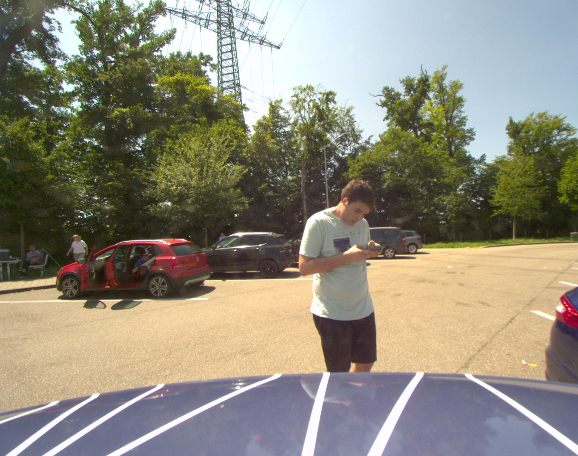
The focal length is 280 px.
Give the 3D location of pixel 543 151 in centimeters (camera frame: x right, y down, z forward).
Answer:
(3421, -1030, 3272)

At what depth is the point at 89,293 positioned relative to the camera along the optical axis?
781 cm

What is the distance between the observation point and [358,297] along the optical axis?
181cm

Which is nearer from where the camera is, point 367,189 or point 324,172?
point 367,189

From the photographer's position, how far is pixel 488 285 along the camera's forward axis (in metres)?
7.06

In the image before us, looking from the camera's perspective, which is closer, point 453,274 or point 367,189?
point 453,274

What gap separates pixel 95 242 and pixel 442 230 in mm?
33434

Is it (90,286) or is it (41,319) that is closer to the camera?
(41,319)

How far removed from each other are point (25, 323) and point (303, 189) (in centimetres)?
2116

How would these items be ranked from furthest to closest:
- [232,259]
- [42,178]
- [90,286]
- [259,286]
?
[42,178] > [232,259] > [259,286] > [90,286]

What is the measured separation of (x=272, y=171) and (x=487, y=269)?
20.6m

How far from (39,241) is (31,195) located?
26.7ft

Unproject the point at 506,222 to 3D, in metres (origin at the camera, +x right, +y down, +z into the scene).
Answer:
(27.53, -0.74, 31.24)

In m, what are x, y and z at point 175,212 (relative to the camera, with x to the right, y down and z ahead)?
(-6.28, -0.89, 17.03)

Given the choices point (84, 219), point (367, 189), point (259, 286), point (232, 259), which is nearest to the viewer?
point (259, 286)

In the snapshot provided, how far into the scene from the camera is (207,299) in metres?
7.55

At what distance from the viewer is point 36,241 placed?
19798 millimetres

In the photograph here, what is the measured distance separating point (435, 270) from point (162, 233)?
19.4 m

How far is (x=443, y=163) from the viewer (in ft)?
97.6

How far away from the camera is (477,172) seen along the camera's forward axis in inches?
1340

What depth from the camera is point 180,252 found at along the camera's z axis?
7.86 meters

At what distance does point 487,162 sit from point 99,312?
48933mm

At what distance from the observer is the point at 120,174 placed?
72.9ft
